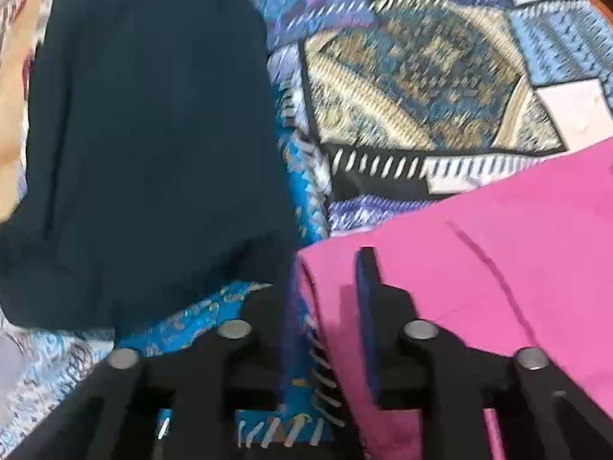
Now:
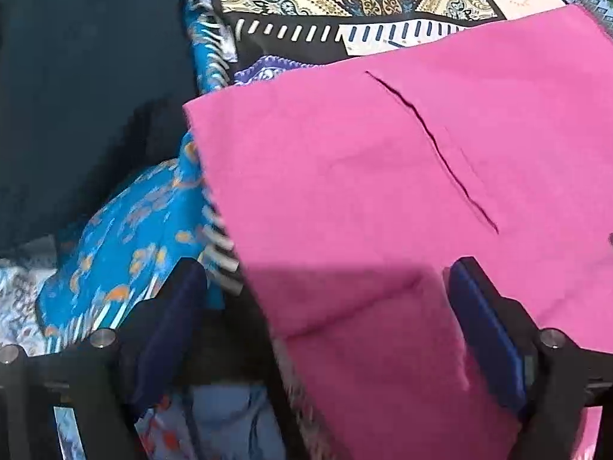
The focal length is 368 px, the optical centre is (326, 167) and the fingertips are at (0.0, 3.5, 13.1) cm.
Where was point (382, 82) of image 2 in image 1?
[464, 235]
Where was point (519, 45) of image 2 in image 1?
[579, 179]
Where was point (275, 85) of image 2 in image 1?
[376, 237]
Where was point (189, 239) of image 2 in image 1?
[303, 384]
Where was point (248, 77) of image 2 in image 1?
[342, 213]
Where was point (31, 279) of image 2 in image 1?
[87, 349]
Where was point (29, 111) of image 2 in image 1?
[105, 197]
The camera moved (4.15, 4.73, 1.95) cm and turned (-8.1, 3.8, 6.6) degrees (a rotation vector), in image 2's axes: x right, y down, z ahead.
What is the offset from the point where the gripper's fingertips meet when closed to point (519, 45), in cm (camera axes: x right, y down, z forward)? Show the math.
In image 1: (579, 179)
Lens distortion: too large to triangulate
Estimated depth ≈ 24.3 cm
Right of the camera ≈ 14.8 cm
Down from the camera ≈ -9.4 cm
Offset = (right, down, depth) - fingertips = (14.8, -9.4, 24.3) - (0.0, 3.5, 13.1) = (14.8, -12.9, 11.2) cm
Between the fingers? no
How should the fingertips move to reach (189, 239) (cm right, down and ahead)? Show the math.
In image 1: (303, 384)
Lens distortion: too large to triangulate
Estimated depth ≈ 12.6 cm
Right of the camera ≈ -5.0 cm
Down from the camera ≈ 2.7 cm
Offset = (right, down, depth) - fingertips = (-5.0, 2.7, 12.6) - (0.0, 3.5, 13.1) = (-5.0, -0.8, -0.5) cm
Between the fingers? no
